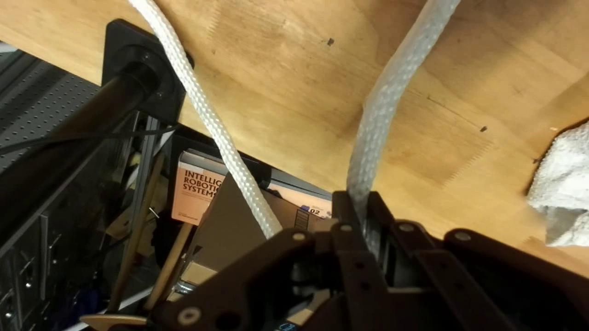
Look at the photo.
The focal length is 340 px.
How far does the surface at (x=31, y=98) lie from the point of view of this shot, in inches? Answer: 37.7
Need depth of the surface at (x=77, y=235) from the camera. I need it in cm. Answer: 116.5
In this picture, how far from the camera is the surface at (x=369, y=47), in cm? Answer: 27.3
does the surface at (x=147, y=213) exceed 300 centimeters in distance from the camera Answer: no
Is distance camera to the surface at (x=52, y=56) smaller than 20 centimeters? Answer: no
